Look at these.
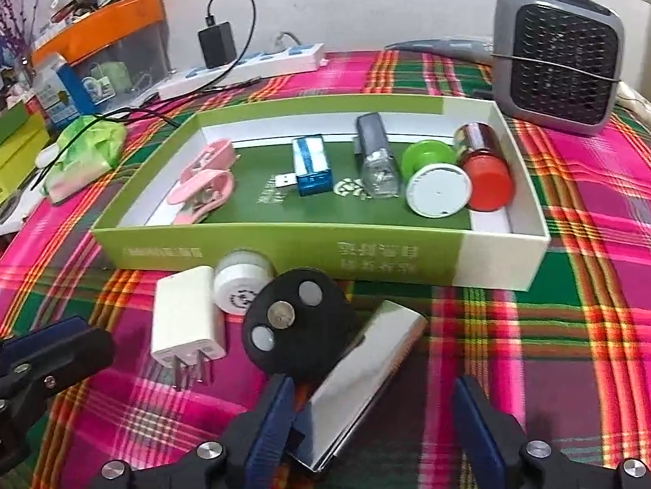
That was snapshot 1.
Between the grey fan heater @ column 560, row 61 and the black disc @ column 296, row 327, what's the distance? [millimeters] 281 mm
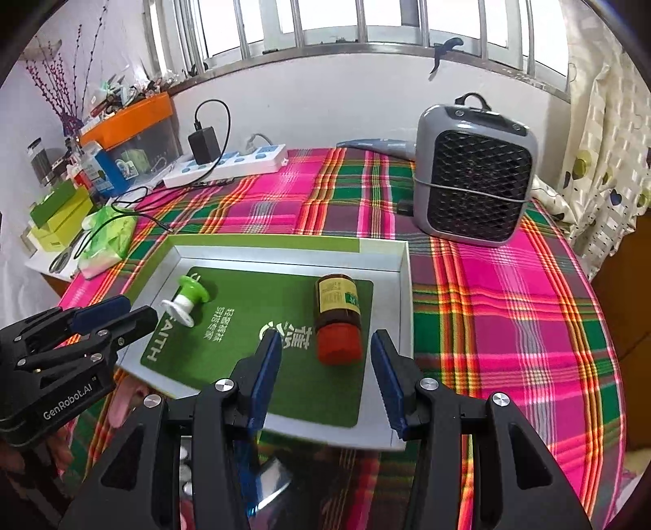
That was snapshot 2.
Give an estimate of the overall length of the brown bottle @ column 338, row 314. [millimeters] 61 mm
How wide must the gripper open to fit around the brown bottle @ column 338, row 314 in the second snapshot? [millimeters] 28 mm
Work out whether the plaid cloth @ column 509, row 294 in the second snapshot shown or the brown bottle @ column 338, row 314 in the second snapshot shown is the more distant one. The plaid cloth
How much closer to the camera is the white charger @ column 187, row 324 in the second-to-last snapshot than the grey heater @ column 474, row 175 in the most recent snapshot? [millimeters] 41 mm
